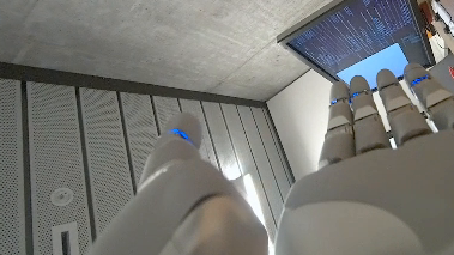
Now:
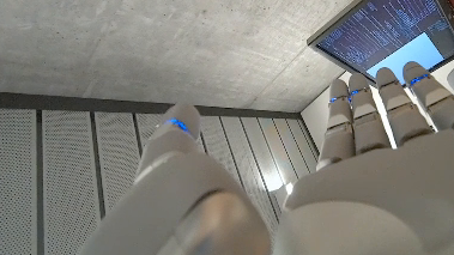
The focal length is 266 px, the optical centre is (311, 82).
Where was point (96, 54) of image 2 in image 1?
[32, 16]
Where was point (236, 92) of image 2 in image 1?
[199, 75]
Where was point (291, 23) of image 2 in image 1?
[265, 10]
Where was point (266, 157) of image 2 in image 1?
[225, 144]
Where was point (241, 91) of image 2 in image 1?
[204, 74]
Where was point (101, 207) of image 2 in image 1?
[26, 191]
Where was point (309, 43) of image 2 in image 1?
[279, 40]
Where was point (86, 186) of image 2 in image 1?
[9, 166]
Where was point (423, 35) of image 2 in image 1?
[395, 45]
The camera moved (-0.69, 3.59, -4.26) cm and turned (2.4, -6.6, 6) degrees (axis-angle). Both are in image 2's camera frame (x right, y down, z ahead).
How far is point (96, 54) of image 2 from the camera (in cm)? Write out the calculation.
Same point in image 1: (32, 16)
Lens distortion: small, but non-square pixels can throw off triangulation
Depth ~ 127.2 cm
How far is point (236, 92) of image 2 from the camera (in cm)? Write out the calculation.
Same point in image 1: (199, 75)
Lens distortion: small
Without the rotation = (199, 75) rotated by (-2.4, 6.6, -6) degrees = (234, 96)
Parallax in y = 96 - 92 = 4 px, too small to triangulate
Depth ~ 207.5 cm
